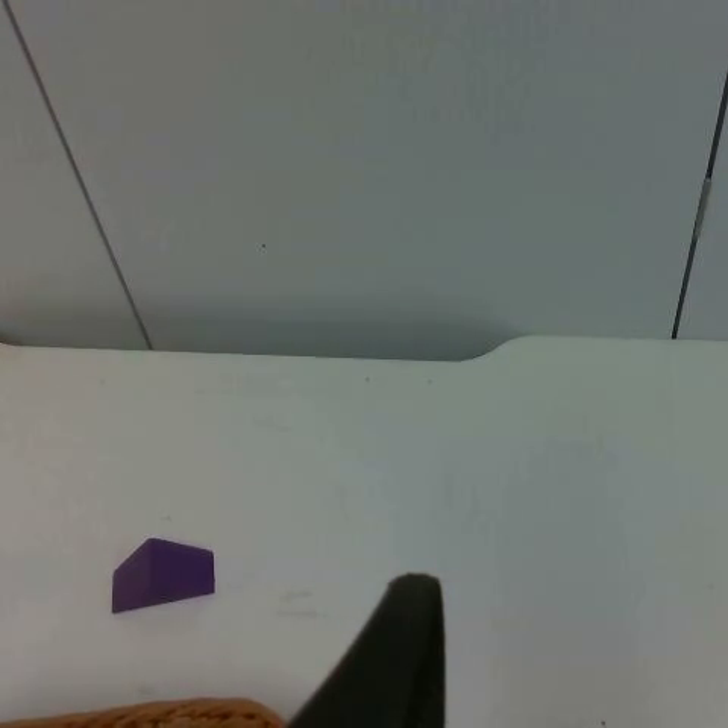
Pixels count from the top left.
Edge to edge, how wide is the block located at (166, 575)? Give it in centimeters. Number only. 3.9
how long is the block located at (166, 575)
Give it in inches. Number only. 2.3
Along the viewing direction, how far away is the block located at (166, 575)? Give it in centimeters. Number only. 54.7
